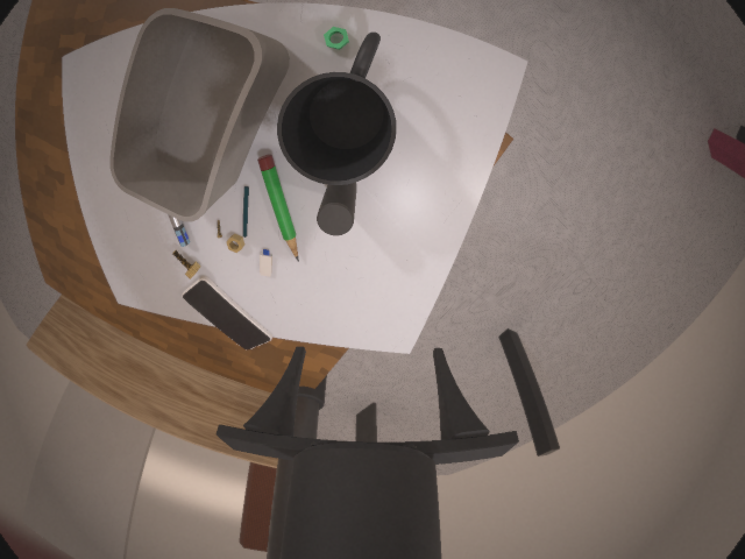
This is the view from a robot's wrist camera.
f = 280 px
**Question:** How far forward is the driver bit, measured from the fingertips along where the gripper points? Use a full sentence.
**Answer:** The approach-axis offset between the TCP and the driver bit is 17.4 cm.

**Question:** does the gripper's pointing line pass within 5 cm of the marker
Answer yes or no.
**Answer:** no

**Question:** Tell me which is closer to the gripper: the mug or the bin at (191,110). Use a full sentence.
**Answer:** For the mug versus the bin, the item nearer the tool tip is the mug.

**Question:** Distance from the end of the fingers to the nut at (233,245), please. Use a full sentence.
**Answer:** The nut at (233,245) sits 24.8 cm from the gripper's fingertips.

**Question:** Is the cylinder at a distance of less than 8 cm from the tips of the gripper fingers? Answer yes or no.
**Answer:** no

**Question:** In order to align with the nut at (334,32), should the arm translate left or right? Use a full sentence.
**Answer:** Relative to the gripper, the nut at (334,32) is on the left.

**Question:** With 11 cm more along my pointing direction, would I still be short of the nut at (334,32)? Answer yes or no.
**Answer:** yes

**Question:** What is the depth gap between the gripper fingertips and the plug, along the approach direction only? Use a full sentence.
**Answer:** The approach depth from the fingertips to the plug is about 17.5 cm.

